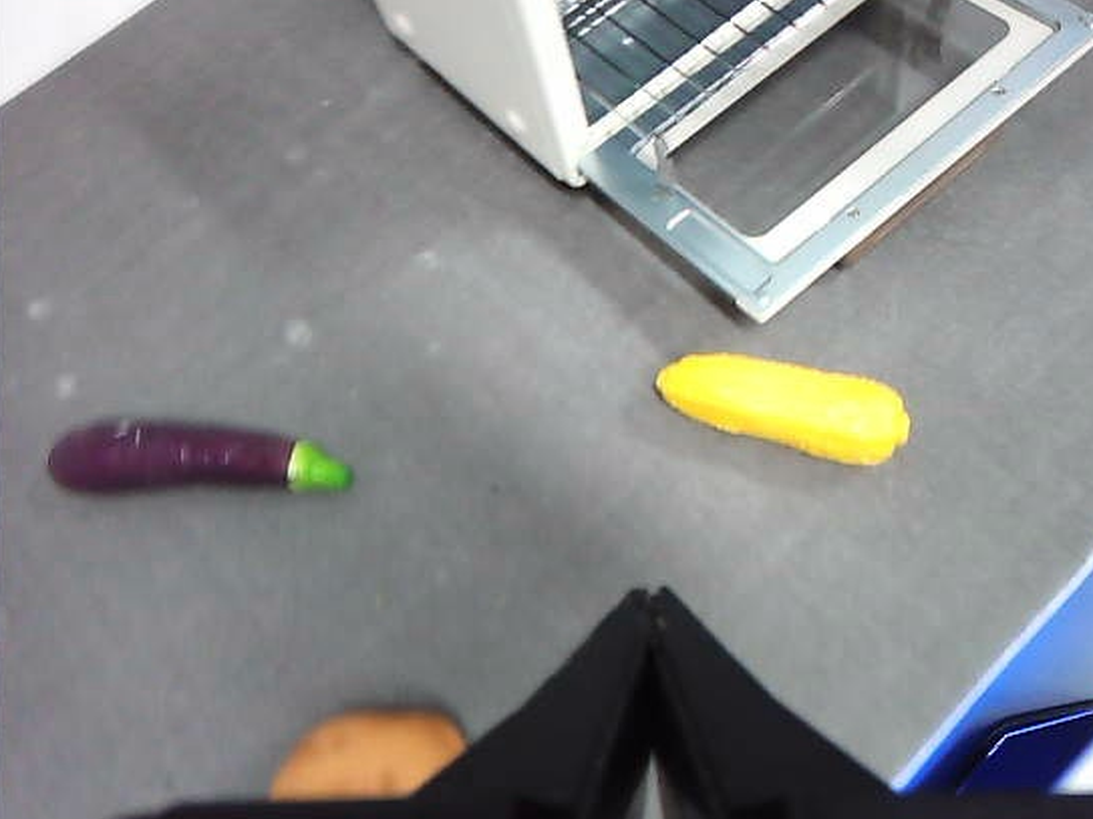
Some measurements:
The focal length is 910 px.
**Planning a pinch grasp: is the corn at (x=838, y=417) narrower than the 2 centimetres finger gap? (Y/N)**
N

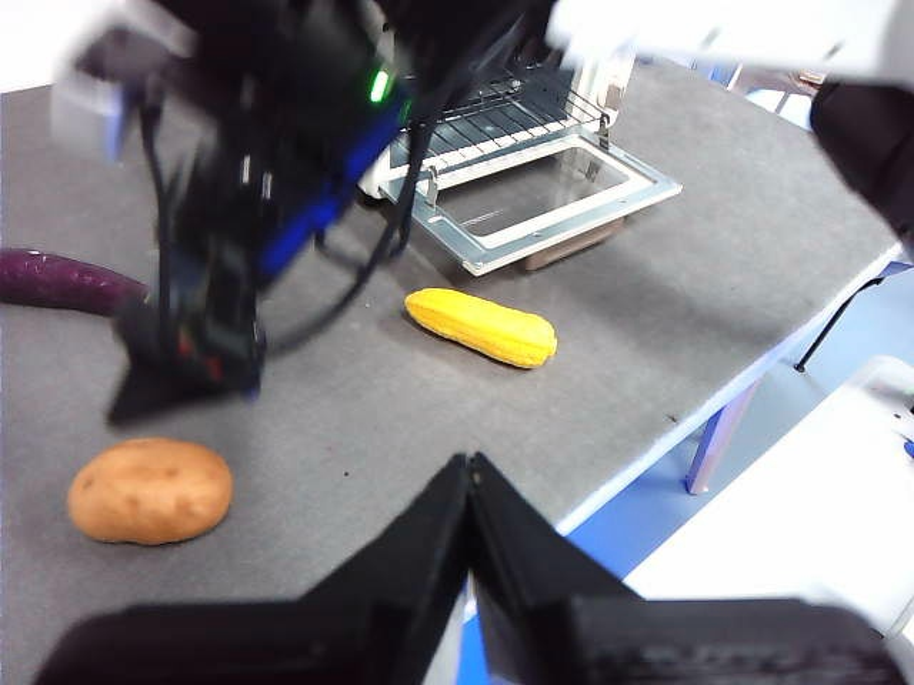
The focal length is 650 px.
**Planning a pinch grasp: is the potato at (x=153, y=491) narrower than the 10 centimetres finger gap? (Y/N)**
Y

